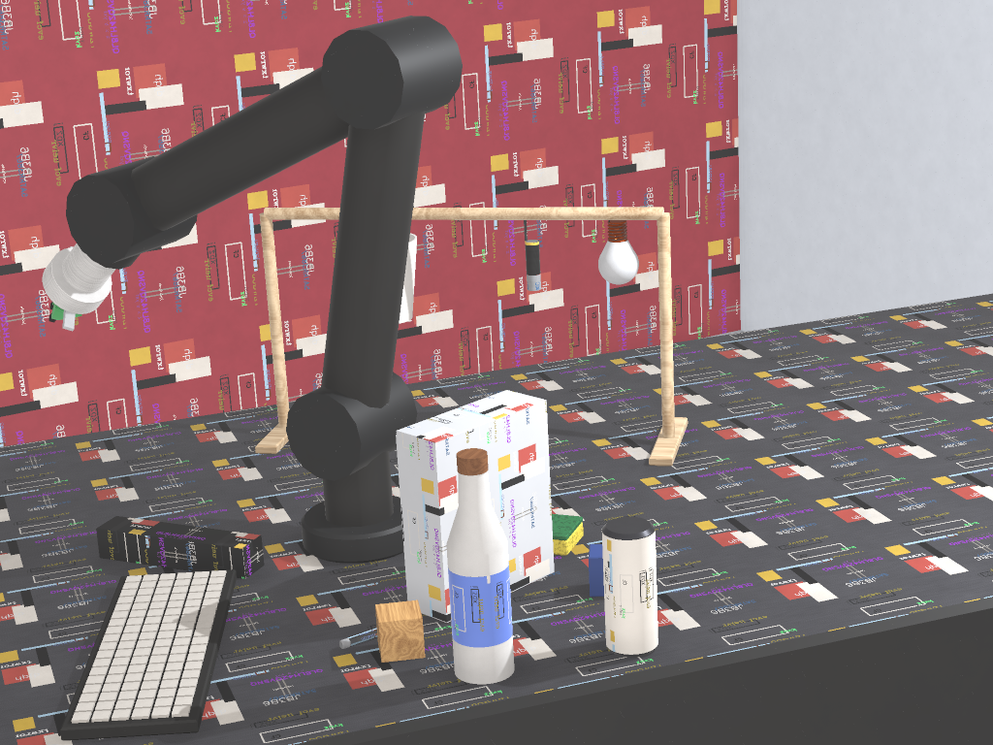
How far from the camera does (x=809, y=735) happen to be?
1625 millimetres

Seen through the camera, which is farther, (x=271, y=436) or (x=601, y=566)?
(x=271, y=436)

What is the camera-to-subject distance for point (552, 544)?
2.074 metres

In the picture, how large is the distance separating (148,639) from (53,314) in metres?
0.557

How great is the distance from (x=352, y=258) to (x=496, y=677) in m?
0.495

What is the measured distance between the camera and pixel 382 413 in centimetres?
212.0

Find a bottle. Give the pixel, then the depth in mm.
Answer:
(479, 579), 1802 mm

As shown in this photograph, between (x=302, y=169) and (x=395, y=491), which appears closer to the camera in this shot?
(x=395, y=491)

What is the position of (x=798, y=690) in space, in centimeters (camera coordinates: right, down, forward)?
(26.1, 27.4, 160.8)

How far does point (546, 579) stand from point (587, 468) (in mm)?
349

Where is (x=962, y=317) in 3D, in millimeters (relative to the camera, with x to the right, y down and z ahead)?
(738, -87, 2951)

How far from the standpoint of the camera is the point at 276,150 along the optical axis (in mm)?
2042

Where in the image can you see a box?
(511, 491)

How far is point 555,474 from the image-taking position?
93.61 inches

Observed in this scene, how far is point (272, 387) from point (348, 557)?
3.304 m

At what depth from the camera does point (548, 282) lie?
5.754 m

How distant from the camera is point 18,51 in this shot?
4.820 m

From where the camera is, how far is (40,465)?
251.2 cm

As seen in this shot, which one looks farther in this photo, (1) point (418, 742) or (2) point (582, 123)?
(2) point (582, 123)
